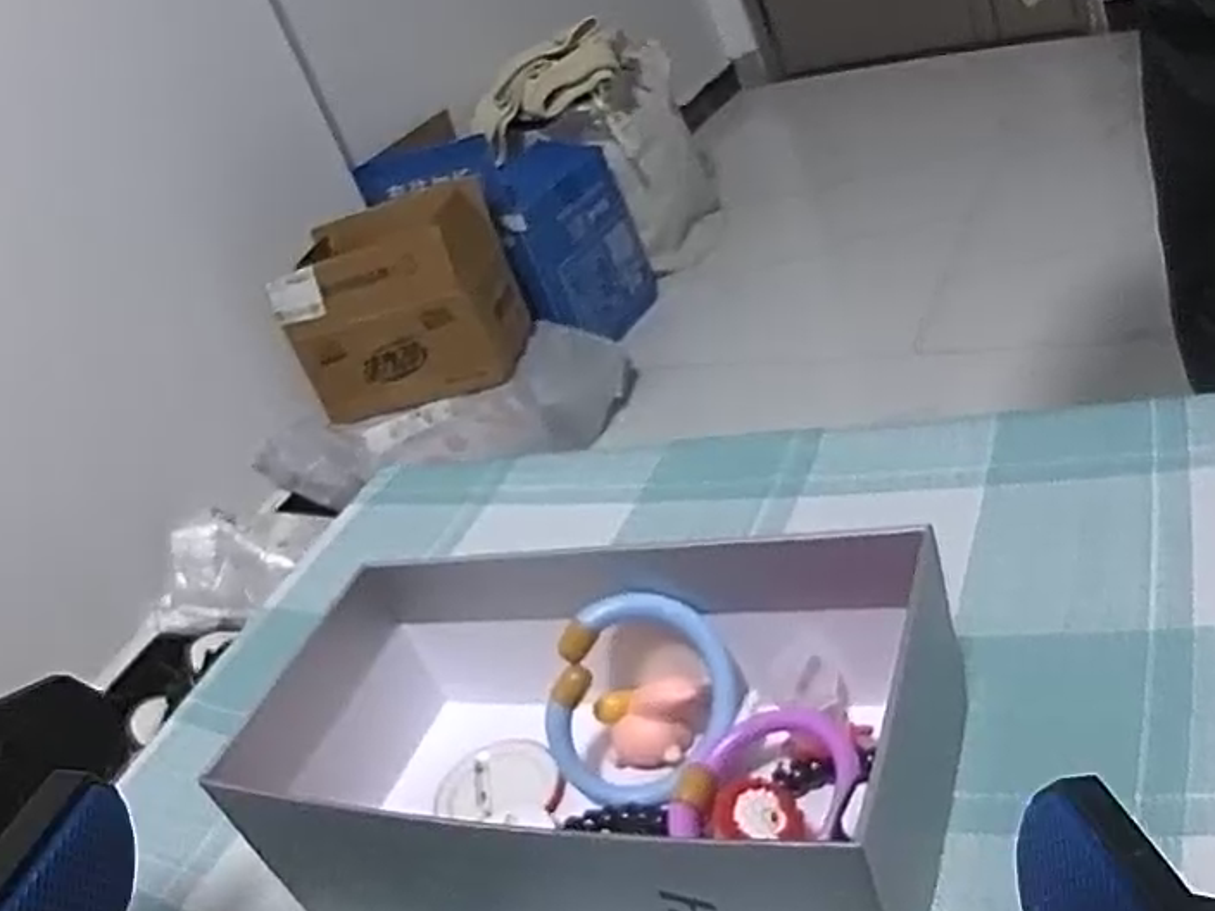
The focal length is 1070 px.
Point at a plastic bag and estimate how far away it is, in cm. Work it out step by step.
Position in the image: (566, 387)
Endpoints: (294, 492), (627, 358)
Span in pixels = √((627 − 294)² + (492 − 358)²) = 359 px
Physical span ≈ 46.8 cm
Distance from the camera = focal length × physical span / span in pixels = 1070 × 46.8 / 359 = 139.5 cm
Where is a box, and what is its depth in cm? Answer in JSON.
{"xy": [432, 659], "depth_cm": 35.2}
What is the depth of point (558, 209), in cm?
145.8
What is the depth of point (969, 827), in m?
0.243
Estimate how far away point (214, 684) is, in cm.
42.3
